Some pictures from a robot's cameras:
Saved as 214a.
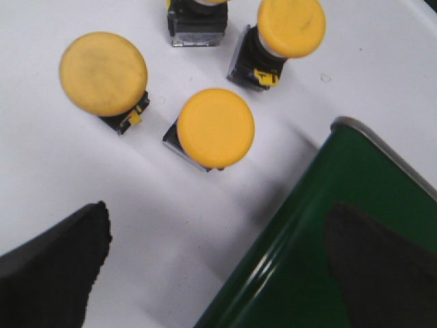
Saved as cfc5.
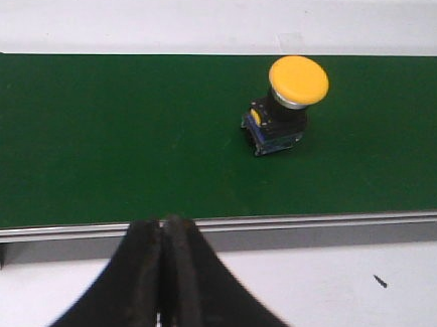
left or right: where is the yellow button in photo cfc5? Right
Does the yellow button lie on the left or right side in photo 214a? Left
